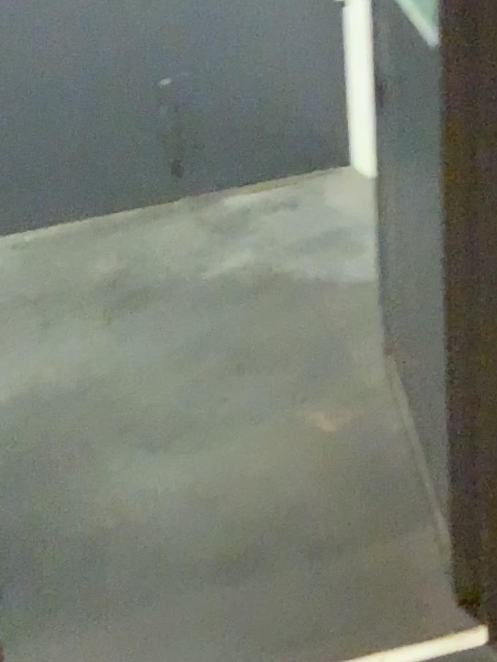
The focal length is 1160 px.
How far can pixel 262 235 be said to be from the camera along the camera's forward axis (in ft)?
12.5

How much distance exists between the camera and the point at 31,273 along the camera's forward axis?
3675 millimetres

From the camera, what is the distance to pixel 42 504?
2.60 m

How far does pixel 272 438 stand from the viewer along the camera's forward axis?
2.75 meters

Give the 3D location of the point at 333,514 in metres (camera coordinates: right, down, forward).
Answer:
(0.17, 0.38, 2.48)

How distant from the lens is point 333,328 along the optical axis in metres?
3.20

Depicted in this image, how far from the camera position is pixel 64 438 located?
9.27 feet

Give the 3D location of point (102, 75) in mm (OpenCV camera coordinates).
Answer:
(-495, -870, 3901)

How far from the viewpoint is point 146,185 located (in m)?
4.12

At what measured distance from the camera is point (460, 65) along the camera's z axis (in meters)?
1.80

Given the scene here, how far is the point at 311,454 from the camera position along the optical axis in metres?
2.68

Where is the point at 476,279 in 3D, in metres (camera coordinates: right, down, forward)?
(0.37, -0.09, 1.93)
